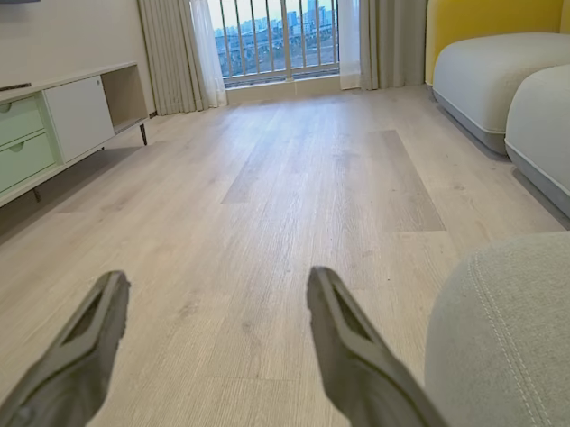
**Question:** Which of point (499, 89) and point (160, 28) is the camera farther from?
**Answer:** point (160, 28)

**Question:** Which of point (153, 336) and point (288, 11) is the camera farther from?
**Answer:** point (288, 11)

**Question:** Which of point (564, 258) and point (363, 20) is the camera farther from?
**Answer:** point (363, 20)

**Question:** Tell me the distance between the camera and point (142, 237). Measure in feet. Roughly is fine.
**Answer:** 5

